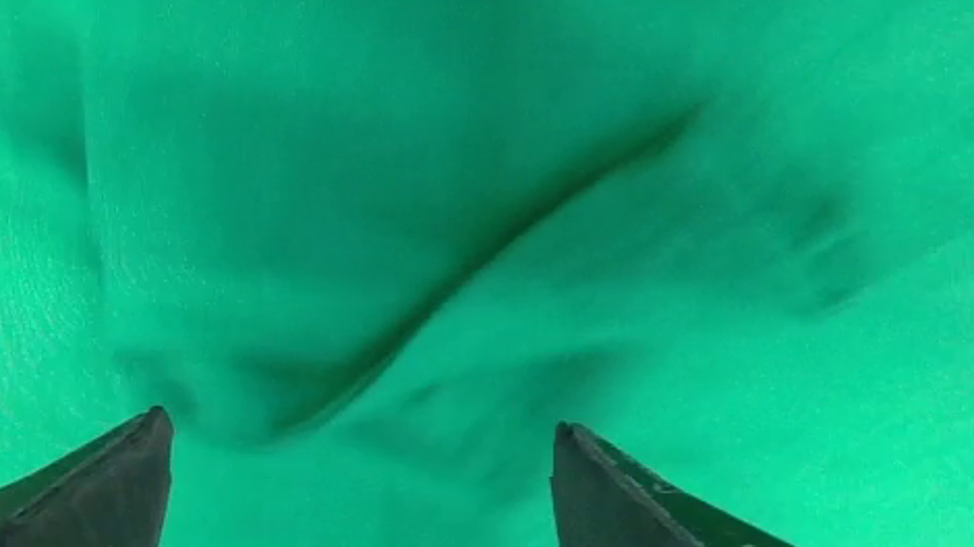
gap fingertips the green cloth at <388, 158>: 6.9 cm
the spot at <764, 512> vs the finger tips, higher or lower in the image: lower
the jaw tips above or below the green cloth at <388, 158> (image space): below
